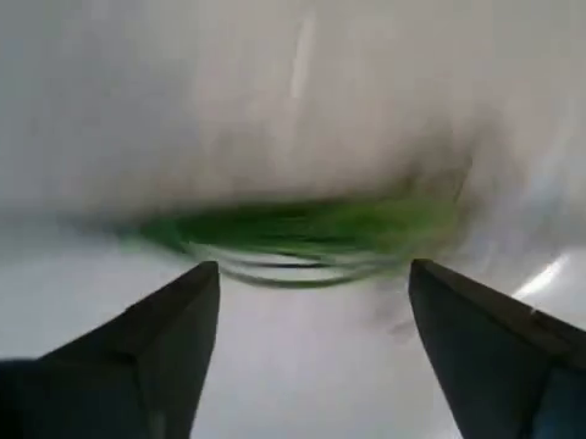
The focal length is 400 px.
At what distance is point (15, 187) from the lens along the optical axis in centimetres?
14.4

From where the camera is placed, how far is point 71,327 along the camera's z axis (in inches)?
6.50

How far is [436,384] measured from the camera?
9.71 inches

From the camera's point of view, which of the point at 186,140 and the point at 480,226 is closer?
the point at 186,140

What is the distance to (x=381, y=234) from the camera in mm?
203

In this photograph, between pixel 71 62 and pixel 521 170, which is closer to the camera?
pixel 71 62

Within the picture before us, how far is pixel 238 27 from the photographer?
0.510 ft

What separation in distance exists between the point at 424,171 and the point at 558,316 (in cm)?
15.4

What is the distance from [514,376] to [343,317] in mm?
143

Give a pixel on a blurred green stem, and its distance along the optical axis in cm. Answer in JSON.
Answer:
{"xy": [289, 232], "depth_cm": 18.6}

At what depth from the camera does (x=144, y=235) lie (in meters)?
0.165

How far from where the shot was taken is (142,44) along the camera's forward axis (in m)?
0.146

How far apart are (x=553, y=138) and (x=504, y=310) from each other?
18.7 cm

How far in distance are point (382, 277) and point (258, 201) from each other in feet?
0.266

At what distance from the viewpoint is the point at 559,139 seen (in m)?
0.225

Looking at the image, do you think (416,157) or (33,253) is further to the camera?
(416,157)

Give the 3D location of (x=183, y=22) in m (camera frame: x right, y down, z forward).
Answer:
(-0.042, -0.076, 0.149)

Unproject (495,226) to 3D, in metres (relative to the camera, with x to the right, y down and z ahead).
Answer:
(0.114, 0.004, 0.227)
